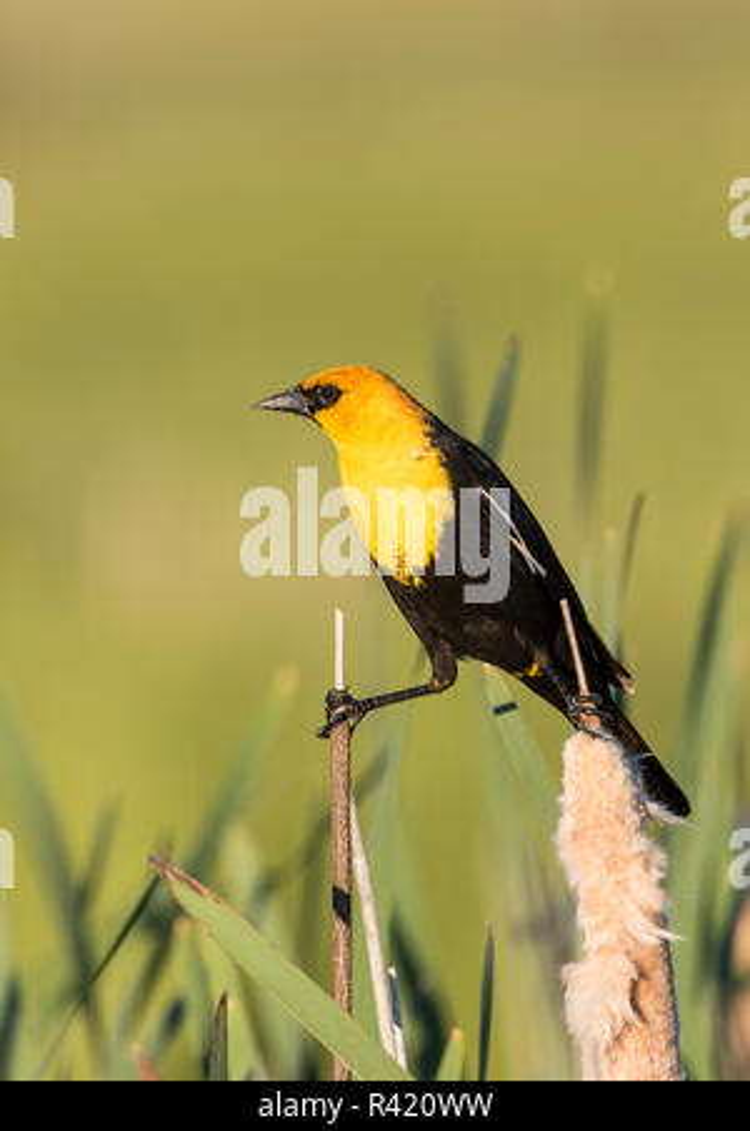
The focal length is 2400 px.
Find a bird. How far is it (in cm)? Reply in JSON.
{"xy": [433, 591], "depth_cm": 108.0}
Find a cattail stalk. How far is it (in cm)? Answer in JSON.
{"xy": [613, 919], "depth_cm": 81.8}
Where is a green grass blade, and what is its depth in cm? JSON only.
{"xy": [283, 979], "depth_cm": 80.5}
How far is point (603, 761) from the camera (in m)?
0.835
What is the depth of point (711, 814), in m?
1.039
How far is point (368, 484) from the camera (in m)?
1.031
